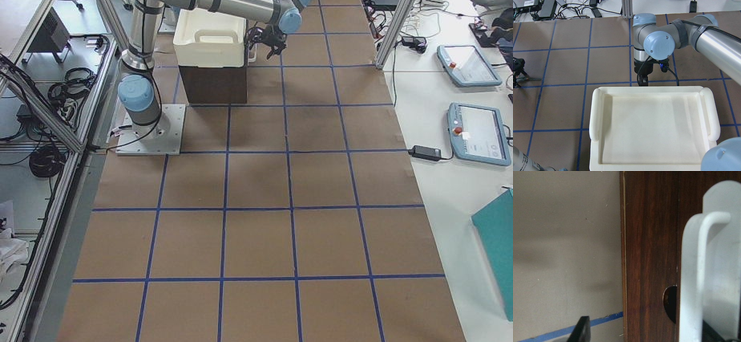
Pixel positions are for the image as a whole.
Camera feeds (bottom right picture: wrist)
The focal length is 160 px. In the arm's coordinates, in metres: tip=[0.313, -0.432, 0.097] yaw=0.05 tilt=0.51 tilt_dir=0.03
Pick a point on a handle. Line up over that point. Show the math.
Handle: pixel (691, 278)
Spot straight below the gripper: (602, 289)
Error right in the image ≈ -0.004 m
Error up in the image ≈ 0.052 m
Image right, in the arm's axes = (cos(yaw), sin(yaw)) = (cos(0.05), sin(0.05)) = (0.999, 0.050)
Image up, in the arm's axes = (-sin(yaw), cos(yaw)) = (-0.050, 0.999)
Move = error right × image right + error up × image up = -0.004 × (0.999, 0.050) + 0.052 × (-0.050, 0.999) = (-0.007, 0.052) m
Goal = tip + move = (0.313, -0.432) + (-0.007, 0.052) = (0.306, -0.380) m
Length of the move = √((-0.007)² + 0.052²) = 0.052 m
Lined up before moving (within 0.02 m)? 0.052 ≥ 0.02, so no
